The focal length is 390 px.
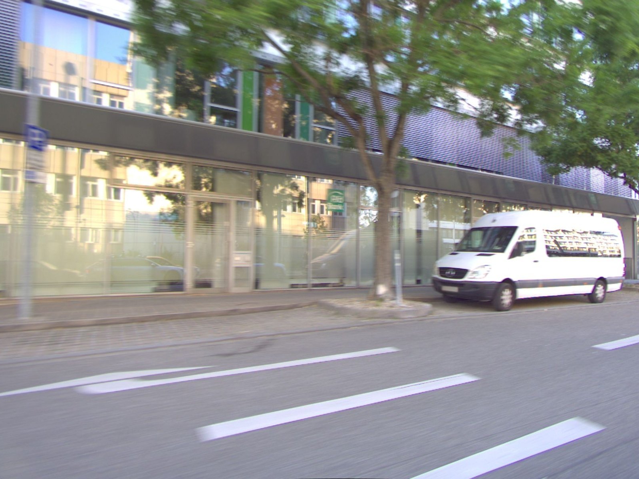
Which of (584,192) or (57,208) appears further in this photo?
(584,192)

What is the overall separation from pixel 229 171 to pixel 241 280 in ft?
10.2

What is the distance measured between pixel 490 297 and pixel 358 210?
580cm

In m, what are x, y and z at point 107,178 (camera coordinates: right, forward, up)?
(-5.24, 10.14, 1.45)

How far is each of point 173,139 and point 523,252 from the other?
30.5ft

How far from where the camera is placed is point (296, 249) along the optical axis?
12426 mm

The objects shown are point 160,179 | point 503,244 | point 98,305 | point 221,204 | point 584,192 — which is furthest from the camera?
point 584,192

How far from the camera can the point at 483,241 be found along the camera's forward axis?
11.7 m

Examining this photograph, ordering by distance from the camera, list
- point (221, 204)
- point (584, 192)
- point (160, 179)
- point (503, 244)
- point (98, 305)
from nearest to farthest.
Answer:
point (98, 305)
point (503, 244)
point (221, 204)
point (160, 179)
point (584, 192)

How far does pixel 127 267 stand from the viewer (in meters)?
10.3

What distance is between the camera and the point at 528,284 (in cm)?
993

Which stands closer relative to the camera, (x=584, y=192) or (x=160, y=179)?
(x=160, y=179)

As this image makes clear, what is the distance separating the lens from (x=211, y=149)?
1068cm

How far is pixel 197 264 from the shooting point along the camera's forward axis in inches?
436

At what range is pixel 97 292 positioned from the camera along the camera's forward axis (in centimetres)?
997

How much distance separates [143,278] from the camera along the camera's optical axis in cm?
1062

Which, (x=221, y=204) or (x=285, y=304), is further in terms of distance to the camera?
(x=221, y=204)

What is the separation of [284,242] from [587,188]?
1382 centimetres

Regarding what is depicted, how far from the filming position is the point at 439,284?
10.1 meters

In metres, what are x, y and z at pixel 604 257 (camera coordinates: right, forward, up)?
(8.84, 11.66, -0.54)

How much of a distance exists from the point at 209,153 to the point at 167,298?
3.87 meters

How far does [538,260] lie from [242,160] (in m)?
8.62

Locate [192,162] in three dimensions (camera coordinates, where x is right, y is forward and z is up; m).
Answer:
(-3.45, 11.02, 2.02)
